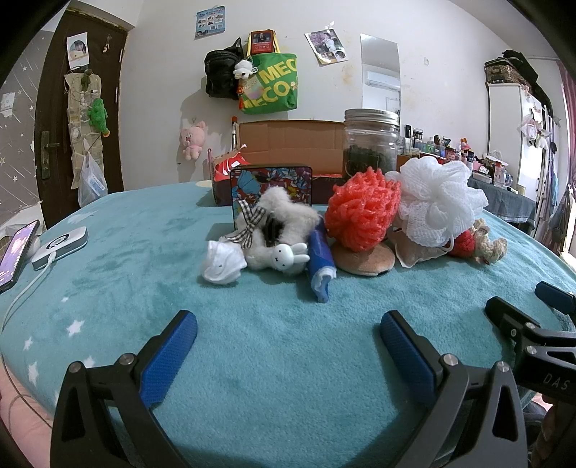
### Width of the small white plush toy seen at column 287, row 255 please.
0.014 metres

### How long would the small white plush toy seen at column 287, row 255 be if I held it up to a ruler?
0.023 metres

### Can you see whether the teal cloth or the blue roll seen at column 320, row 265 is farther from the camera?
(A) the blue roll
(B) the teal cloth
(A) the blue roll

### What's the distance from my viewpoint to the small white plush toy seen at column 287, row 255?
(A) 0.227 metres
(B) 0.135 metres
(B) 0.135 metres

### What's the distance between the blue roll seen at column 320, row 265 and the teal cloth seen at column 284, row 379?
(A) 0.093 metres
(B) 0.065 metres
(B) 0.065 metres

